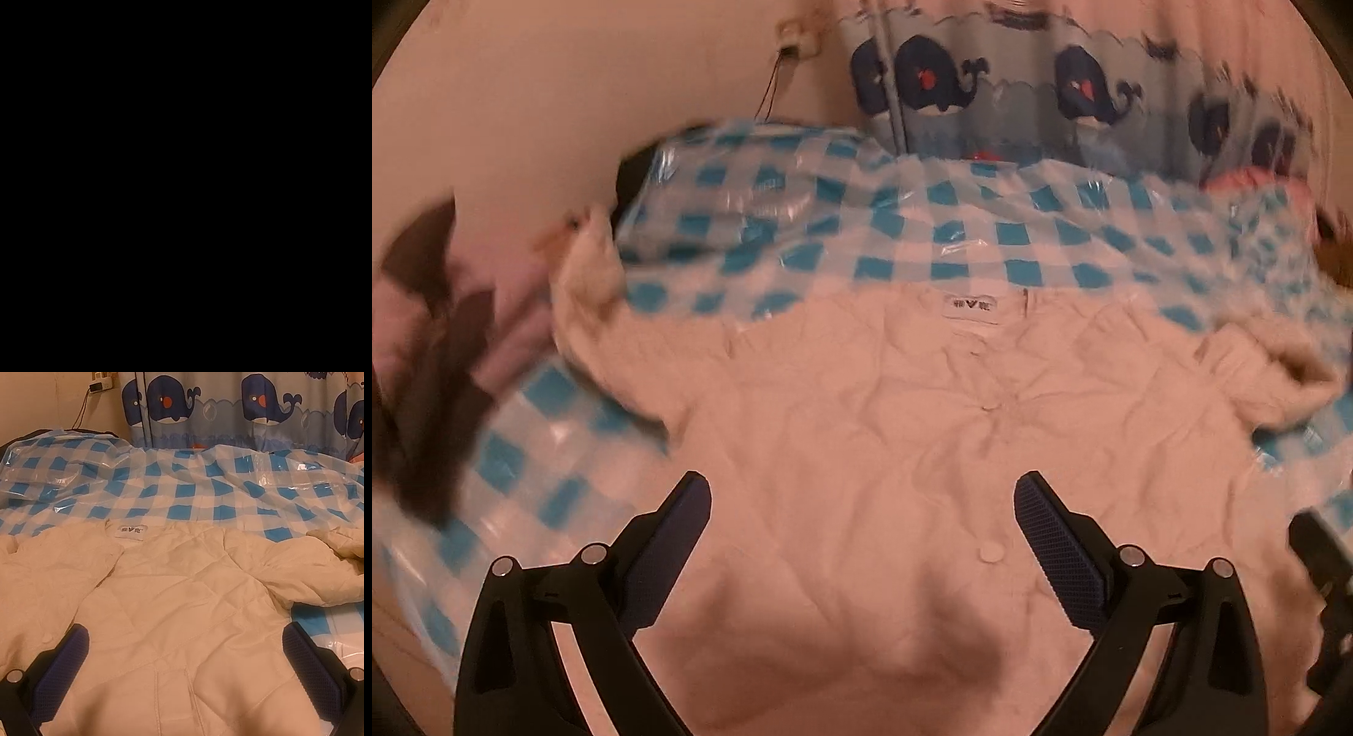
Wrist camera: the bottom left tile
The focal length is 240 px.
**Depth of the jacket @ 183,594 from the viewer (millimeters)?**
294 millimeters

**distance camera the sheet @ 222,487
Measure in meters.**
0.637 meters

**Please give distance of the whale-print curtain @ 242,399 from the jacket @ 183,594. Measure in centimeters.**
86.1 centimeters

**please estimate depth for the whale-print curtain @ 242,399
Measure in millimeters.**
781 millimeters

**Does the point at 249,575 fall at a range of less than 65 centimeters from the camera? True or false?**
True

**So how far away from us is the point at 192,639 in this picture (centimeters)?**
23.1 centimeters

